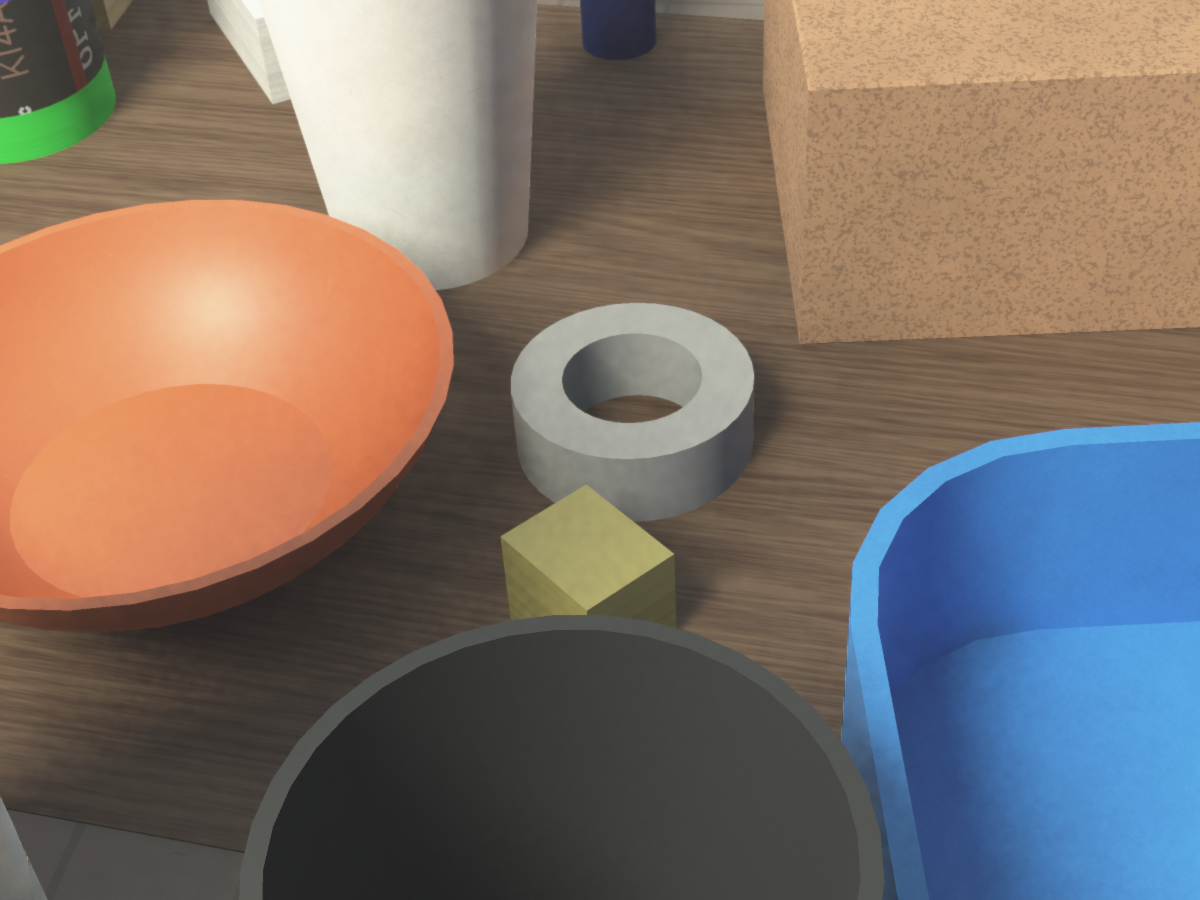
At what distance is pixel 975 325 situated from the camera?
426 mm

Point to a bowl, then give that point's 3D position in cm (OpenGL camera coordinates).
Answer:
(201, 405), at (-9.6, 1.1, -41.8)

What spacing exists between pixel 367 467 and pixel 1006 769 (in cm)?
15.3

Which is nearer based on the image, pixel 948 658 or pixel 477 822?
pixel 477 822

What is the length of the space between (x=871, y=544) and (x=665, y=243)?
0.180 metres

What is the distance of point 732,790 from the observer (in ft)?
0.850

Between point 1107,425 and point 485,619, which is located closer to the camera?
point 485,619

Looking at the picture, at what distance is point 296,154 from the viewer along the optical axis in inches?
20.00

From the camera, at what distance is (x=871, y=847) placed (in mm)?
224

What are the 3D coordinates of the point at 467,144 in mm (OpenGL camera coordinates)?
(-32, 75, -424)

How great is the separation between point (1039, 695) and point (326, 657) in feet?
0.477

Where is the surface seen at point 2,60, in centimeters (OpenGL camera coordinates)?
(-17.0, 11.1, -49.1)

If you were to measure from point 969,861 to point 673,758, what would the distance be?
79mm

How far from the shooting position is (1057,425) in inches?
15.89

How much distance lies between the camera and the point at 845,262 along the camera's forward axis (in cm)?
41.3

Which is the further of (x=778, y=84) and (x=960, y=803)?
(x=778, y=84)

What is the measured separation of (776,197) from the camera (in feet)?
1.572

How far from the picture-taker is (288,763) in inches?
9.41
